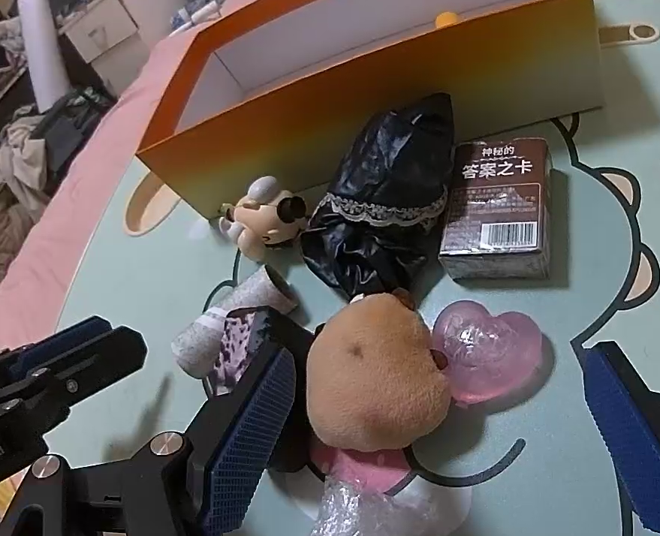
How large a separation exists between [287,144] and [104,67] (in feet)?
5.37

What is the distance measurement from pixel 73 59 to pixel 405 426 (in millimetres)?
1890

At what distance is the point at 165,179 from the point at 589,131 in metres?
0.23

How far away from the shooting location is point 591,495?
11.7cm

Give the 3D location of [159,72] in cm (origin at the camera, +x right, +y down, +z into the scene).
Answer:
(-50.0, -51.7, 114.6)

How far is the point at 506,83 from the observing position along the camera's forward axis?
0.580 feet

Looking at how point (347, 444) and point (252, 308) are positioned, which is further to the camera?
point (252, 308)

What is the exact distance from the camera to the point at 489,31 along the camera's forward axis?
15.5cm

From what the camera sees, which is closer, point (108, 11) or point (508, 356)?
point (508, 356)

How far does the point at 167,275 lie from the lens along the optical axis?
11.14 inches

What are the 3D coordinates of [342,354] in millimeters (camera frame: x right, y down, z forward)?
(4, 29, 151)

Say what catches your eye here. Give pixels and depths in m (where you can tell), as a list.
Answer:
- small figurine (265, 216): 0.216 m
- brown card box (498, 212): 0.162 m
- black lace-trimmed bag (385, 197)
- orange box (378, 92): 0.189 m
- pink heart (490, 351): 0.147 m
- brown plush (378, 377): 0.142 m

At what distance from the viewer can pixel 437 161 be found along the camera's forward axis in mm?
168

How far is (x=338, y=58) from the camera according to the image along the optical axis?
304 mm

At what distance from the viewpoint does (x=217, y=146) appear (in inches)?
8.88

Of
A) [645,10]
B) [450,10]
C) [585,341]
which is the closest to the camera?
[585,341]

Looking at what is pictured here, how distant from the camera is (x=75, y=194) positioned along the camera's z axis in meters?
0.95

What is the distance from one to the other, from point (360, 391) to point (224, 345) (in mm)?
59
